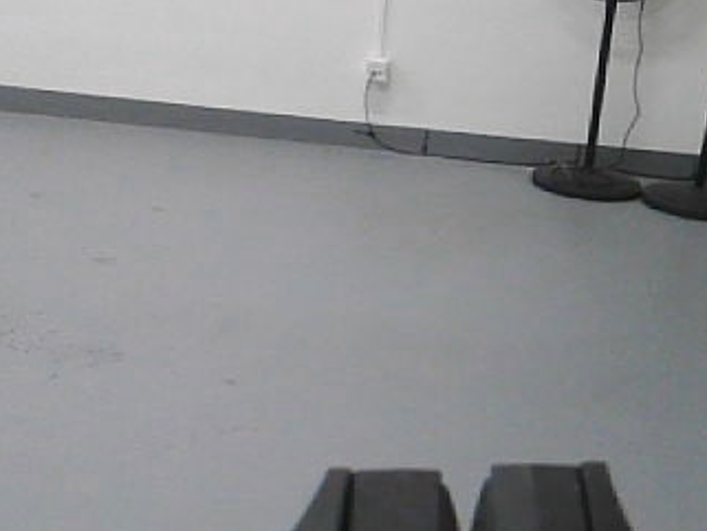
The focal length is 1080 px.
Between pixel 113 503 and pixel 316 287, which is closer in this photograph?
pixel 113 503

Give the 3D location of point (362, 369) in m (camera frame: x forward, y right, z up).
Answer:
(2.270, 0.017, -0.214)

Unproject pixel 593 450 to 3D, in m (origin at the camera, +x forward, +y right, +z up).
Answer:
(1.947, 0.433, -0.336)

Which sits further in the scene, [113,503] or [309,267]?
[309,267]

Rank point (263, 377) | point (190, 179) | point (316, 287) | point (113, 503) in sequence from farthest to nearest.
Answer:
point (190, 179)
point (316, 287)
point (263, 377)
point (113, 503)

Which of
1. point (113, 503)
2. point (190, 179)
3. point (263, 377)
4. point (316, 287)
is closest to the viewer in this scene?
point (113, 503)

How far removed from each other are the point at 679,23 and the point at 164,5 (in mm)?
1803

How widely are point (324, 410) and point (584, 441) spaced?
497 millimetres

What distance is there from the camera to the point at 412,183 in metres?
3.59

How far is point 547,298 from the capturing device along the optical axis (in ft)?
8.89

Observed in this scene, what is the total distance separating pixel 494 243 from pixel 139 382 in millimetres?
1259

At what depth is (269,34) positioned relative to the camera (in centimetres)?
391.0

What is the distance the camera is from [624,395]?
7.315ft

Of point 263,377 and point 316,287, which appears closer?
point 263,377

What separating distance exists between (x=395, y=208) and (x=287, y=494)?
5.368 feet

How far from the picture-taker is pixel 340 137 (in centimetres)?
400.6

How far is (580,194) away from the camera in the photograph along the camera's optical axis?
3594 mm

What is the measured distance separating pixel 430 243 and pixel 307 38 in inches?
47.23

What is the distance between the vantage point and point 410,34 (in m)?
3.86

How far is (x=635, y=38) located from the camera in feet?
12.38

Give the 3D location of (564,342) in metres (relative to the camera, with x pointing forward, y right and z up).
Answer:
(2.460, 0.481, -0.176)

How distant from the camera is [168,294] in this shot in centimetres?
258.5

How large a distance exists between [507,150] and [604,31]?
57.3cm
